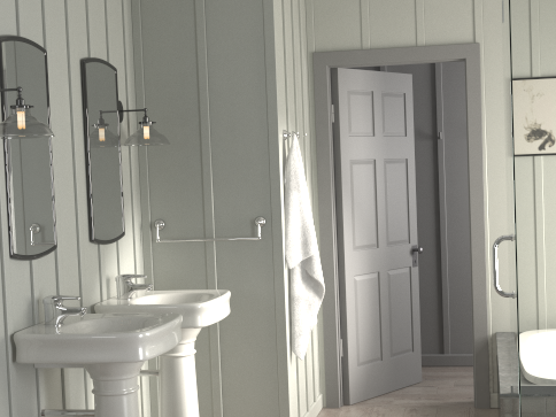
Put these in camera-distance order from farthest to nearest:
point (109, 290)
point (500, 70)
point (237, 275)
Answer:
point (500, 70), point (237, 275), point (109, 290)

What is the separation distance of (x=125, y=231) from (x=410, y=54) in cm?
209

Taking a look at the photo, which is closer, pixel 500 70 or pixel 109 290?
pixel 109 290

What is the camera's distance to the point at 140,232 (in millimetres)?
5388

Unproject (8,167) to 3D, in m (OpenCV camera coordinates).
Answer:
(-1.02, -0.16, 3.89)

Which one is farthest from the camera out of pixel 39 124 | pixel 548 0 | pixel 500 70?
pixel 500 70

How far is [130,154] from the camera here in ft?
17.2

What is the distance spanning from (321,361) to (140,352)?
105 inches

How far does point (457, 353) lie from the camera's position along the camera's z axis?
7424 millimetres

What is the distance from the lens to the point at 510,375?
4817mm

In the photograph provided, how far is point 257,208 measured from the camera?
5.29 meters

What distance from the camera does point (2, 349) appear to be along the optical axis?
12.6 feet

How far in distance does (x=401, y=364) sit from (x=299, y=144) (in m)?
1.84

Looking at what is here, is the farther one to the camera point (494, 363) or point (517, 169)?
point (494, 363)

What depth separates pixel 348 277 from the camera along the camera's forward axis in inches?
248

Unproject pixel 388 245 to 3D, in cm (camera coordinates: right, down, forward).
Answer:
(73, 24, 665)

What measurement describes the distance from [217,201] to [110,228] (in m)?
0.65

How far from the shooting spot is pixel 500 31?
6.00m

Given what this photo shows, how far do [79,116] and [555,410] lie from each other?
99.2 inches

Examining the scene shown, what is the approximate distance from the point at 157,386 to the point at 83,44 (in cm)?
187

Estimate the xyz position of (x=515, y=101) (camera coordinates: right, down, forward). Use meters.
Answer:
(0.75, -0.34, 3.20)

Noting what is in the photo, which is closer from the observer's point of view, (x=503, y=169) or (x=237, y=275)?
(x=237, y=275)

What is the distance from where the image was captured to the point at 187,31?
5.33m
